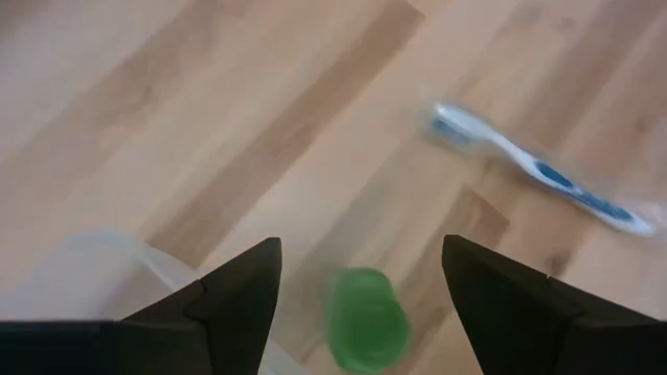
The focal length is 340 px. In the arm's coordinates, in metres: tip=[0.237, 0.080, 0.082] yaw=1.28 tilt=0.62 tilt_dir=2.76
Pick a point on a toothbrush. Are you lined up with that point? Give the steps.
Toothbrush: at (456, 124)
Going straight down, the gripper lands at: (344, 264)
Offset right in the image ~ 0.067 m
Offset up in the image ~ 0.082 m
Image right, in the arm's axes = (cos(yaw), sin(yaw)) = (cos(1.28), sin(1.28)) = (0.287, 0.958)
Image up, in the arm's axes = (-sin(yaw), cos(yaw)) = (-0.958, 0.287)
Move = offset right * image right + offset up * image up = 0.067 * (0.287, 0.958) + 0.082 * (-0.958, 0.287) = (-0.059, 0.088) m
Goal = tip + move = (0.237, 0.080) + (-0.059, 0.088) = (0.178, 0.168) m
Length of the move = sqrt((-0.059)**2 + 0.088**2) = 0.106 m
Lined up (within 0.02 m)? 0.106 >= 0.02, so no
